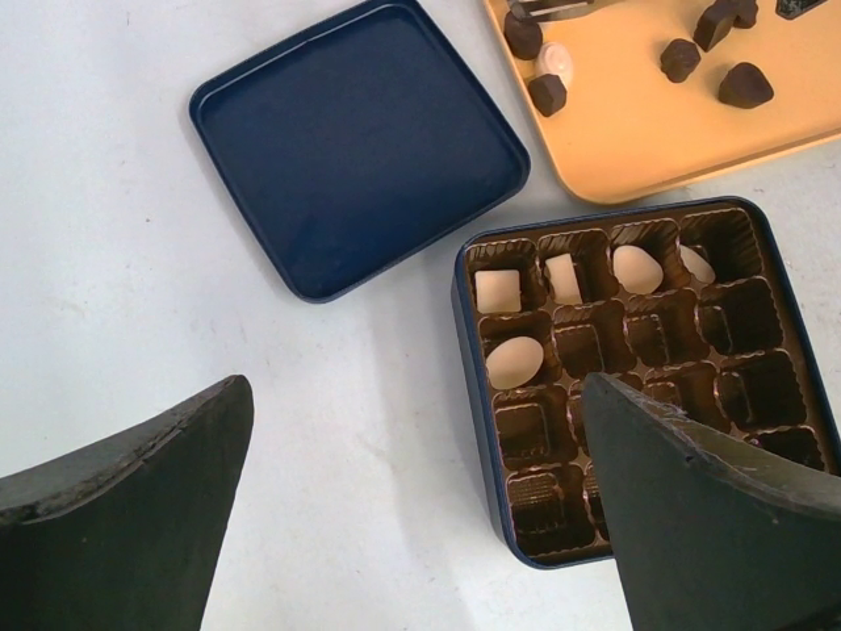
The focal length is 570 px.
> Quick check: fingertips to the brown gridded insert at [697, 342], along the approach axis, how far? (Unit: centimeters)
11.5 cm.
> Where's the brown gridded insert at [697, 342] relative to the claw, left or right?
Right.
